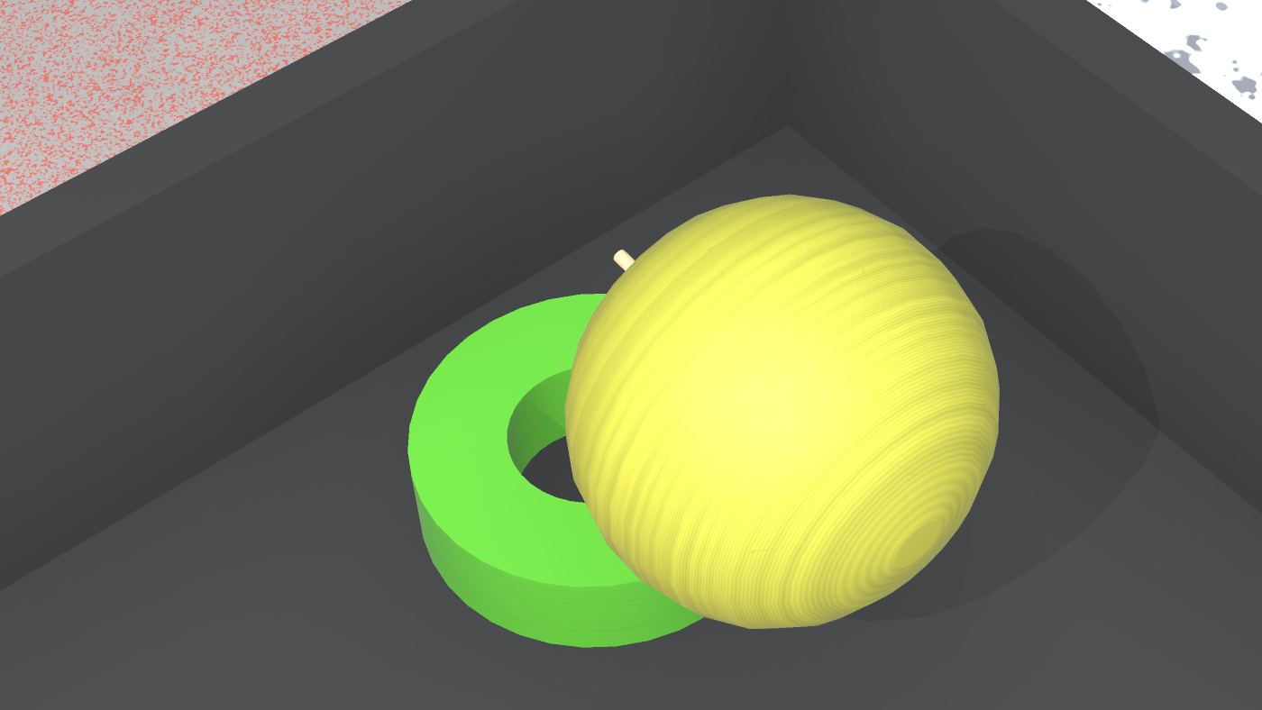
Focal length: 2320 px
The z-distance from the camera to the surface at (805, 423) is 34.5 cm.
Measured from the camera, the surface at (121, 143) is 142.8 cm away.
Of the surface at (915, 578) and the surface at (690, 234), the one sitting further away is the surface at (915, 578).
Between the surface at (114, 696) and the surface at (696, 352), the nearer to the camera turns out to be the surface at (696, 352).
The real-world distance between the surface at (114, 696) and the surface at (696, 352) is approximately 13.5 cm.
